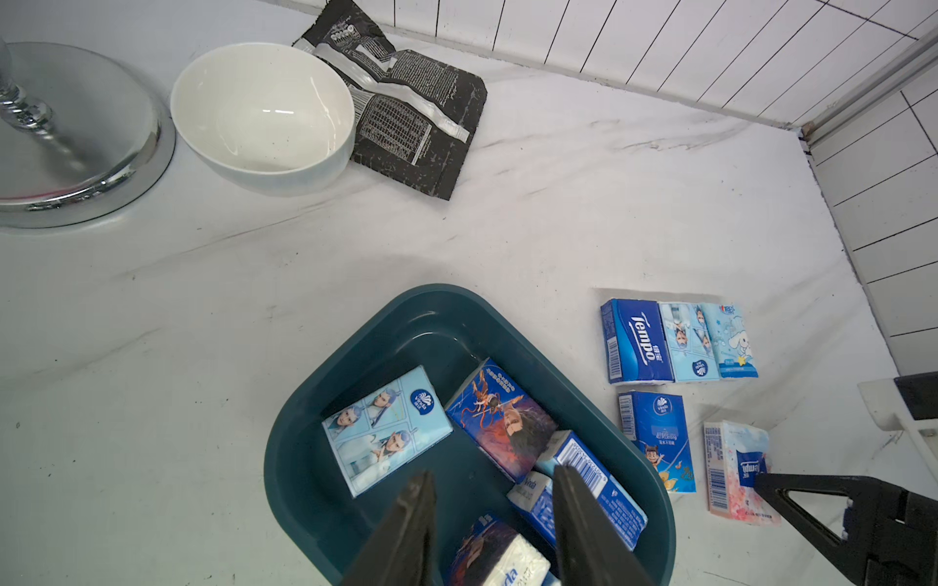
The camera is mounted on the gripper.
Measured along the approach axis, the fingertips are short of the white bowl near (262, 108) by 25.5 centimetres.
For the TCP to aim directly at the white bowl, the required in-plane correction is 19.0 centimetres to the left and 9.4 centimetres up.
